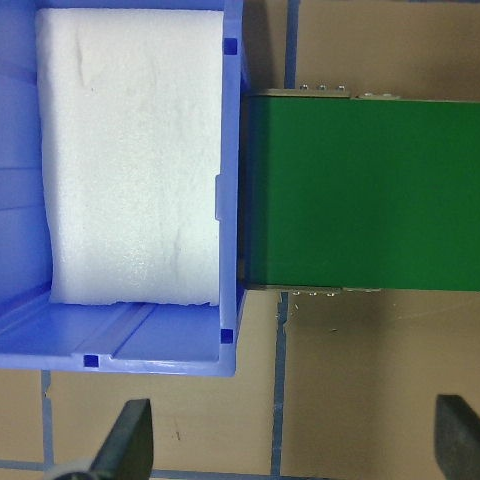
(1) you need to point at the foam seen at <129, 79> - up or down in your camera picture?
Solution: up
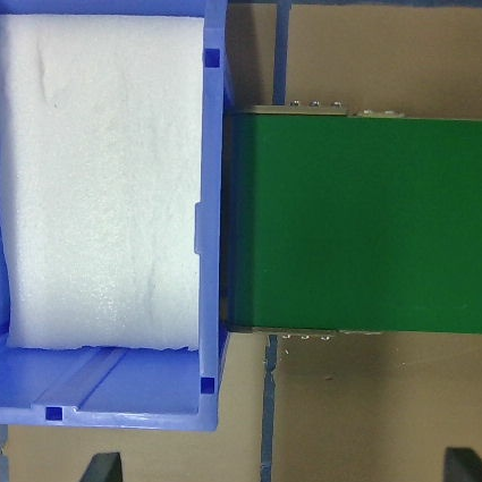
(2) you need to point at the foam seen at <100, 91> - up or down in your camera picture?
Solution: up
